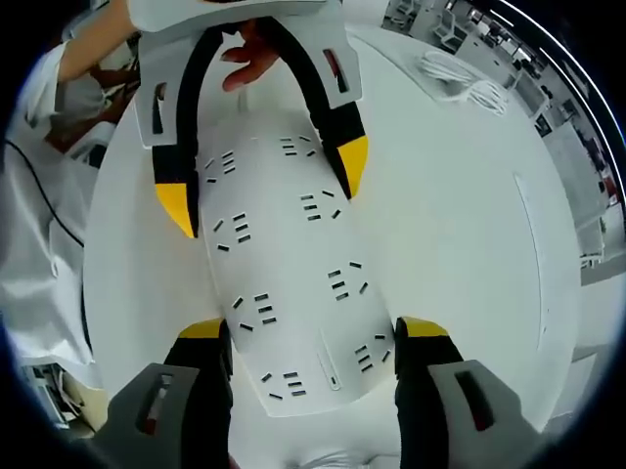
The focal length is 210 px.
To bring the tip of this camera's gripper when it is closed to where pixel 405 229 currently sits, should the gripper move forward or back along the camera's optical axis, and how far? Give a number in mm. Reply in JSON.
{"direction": "forward", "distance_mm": 23}

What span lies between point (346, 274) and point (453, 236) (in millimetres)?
117

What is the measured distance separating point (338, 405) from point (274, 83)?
288mm

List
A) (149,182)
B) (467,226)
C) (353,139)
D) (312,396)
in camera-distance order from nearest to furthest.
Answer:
(312,396)
(353,139)
(149,182)
(467,226)

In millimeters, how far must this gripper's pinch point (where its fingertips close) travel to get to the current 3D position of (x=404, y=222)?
92

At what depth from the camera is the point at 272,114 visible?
134mm

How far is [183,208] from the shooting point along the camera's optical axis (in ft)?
0.35

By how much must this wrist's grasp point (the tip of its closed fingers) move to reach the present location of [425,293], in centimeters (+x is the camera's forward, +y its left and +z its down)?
(1.1, -7.6, -0.9)

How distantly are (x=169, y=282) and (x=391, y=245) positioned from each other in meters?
0.17

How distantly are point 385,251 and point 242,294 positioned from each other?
0.10 metres

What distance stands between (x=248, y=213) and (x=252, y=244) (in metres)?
0.02

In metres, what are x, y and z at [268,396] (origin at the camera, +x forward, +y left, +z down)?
(0.088, 0.025, 0.092)

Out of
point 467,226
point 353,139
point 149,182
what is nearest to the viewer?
point 353,139

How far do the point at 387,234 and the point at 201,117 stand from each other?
0.672ft

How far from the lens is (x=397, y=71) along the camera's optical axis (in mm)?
221

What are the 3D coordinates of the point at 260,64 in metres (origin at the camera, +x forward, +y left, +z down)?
(0.105, 0.036, -0.117)

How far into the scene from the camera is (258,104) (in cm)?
17.1

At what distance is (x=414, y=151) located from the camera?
0.17 metres

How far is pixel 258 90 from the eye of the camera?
17.7cm

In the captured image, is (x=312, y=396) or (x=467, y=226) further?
(x=467, y=226)

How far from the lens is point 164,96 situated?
0.206 feet

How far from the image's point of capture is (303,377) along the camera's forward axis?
91 millimetres

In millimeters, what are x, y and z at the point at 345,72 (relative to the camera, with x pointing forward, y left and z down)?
(86, -18, -87)

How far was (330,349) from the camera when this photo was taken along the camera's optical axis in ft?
0.32

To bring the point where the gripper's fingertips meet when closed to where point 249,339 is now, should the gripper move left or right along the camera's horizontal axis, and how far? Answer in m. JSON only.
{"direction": "left", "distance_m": 0.045}

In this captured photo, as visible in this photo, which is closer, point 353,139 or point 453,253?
point 353,139
